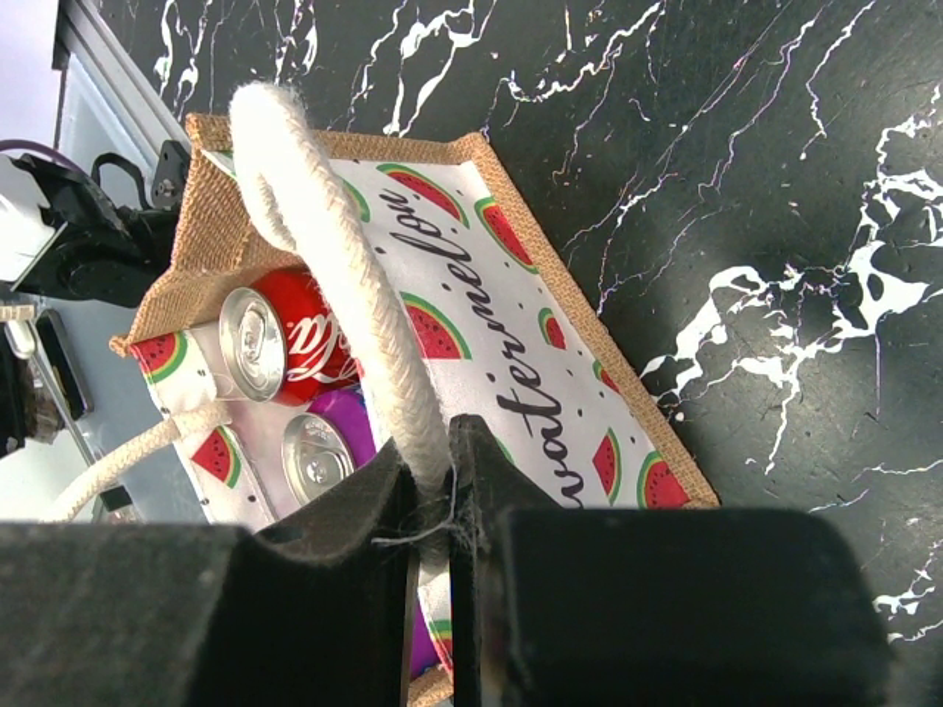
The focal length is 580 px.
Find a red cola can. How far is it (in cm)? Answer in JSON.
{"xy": [286, 352], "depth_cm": 25.3}
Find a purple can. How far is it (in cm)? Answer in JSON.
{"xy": [342, 408], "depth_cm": 24.9}
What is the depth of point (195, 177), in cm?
19.6
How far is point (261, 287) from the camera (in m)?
0.261
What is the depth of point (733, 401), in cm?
25.4
